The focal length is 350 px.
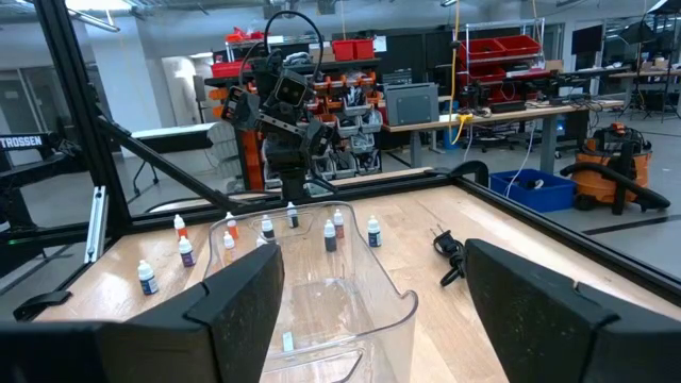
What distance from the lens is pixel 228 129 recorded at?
252.1 centimetres

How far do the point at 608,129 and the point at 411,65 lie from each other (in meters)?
2.17

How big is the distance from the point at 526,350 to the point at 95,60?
5233 mm

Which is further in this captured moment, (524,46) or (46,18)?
(524,46)

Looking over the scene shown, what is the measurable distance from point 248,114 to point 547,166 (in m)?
2.99

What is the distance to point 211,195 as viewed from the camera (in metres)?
0.69

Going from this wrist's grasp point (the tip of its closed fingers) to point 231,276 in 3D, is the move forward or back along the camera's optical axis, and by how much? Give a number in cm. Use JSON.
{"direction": "back", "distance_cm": 3.2}

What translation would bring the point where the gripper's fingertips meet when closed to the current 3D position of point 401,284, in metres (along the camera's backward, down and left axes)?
(-0.317, 0.093, -0.064)

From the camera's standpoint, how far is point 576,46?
3.85m

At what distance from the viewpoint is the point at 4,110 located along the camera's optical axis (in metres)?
3.85

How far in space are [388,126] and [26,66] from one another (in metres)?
4.29

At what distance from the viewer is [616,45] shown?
4171 millimetres

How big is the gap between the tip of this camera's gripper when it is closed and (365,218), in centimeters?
53.3

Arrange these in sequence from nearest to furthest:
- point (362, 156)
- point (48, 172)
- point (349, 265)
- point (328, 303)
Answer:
point (328, 303) → point (349, 265) → point (48, 172) → point (362, 156)

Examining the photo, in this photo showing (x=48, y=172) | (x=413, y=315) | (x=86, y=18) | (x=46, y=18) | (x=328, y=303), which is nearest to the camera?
(x=413, y=315)

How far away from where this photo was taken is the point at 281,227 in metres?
0.57

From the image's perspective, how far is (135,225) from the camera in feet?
2.22

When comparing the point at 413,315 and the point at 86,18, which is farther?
the point at 86,18

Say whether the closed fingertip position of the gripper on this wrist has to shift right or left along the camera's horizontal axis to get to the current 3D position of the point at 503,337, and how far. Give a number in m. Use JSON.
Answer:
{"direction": "right", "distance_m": 0.030}

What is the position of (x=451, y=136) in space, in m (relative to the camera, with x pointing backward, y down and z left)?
(-3.464, -0.583, -1.107)

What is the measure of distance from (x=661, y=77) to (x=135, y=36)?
6.54m

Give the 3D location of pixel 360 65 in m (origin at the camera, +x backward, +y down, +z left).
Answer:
(-2.162, -0.813, -0.115)

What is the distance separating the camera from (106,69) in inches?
161.03

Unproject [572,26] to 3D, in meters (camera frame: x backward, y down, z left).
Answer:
(-4.249, -2.104, -2.884)

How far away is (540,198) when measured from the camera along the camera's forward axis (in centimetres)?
244.0

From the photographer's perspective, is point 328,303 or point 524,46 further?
point 524,46

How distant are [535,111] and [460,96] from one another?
0.60 metres
